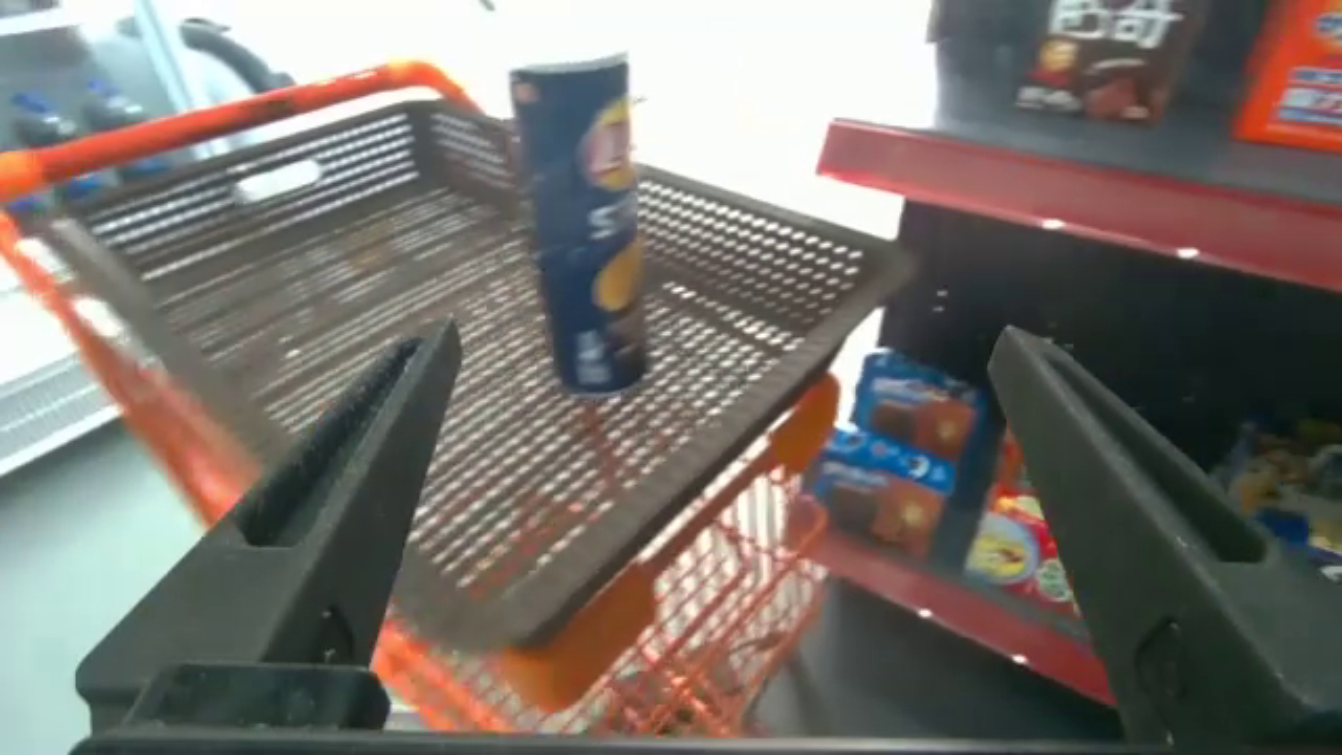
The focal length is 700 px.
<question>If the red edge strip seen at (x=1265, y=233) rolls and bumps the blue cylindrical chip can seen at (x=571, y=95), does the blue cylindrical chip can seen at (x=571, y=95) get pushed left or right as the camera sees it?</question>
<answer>left</answer>
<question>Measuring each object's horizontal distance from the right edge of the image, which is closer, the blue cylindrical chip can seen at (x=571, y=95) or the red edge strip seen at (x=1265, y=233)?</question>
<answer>the red edge strip</answer>
